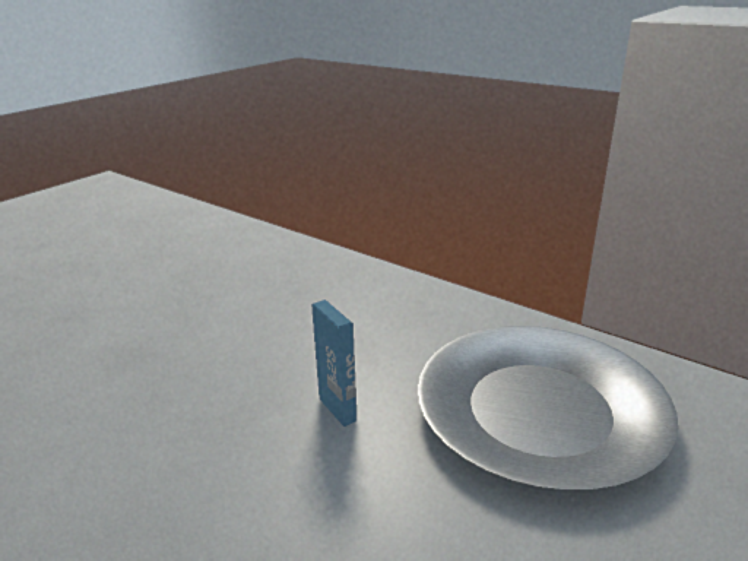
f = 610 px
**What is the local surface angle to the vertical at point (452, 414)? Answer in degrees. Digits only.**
74

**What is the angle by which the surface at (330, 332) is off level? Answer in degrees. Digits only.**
89

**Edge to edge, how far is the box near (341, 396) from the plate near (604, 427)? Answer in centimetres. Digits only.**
4.0

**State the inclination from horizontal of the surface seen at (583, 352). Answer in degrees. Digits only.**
15

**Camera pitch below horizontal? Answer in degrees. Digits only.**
29

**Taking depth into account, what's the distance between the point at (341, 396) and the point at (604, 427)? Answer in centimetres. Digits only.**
16.7

